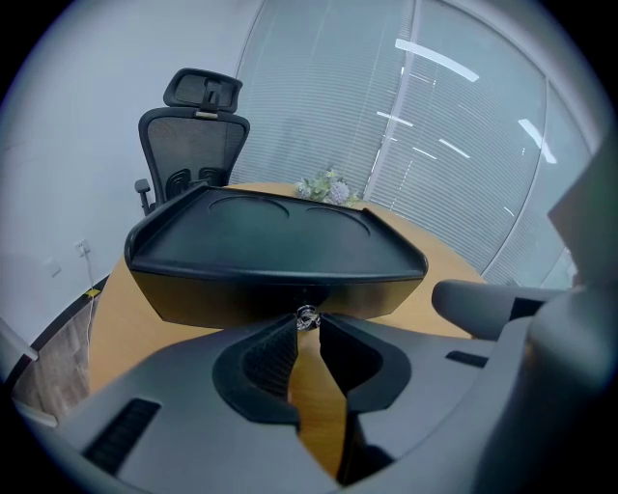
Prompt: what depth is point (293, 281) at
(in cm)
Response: Estimated at 9.3 centimeters.

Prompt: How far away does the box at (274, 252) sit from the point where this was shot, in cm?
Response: 10.3 centimeters, roughly.

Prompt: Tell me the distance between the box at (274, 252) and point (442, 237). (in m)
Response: My estimate is 1.002 meters.

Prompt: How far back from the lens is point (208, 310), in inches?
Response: It's 3.7 inches away.

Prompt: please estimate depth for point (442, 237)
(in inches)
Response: Maybe 26.8 inches.

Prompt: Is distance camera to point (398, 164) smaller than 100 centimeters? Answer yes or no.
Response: yes

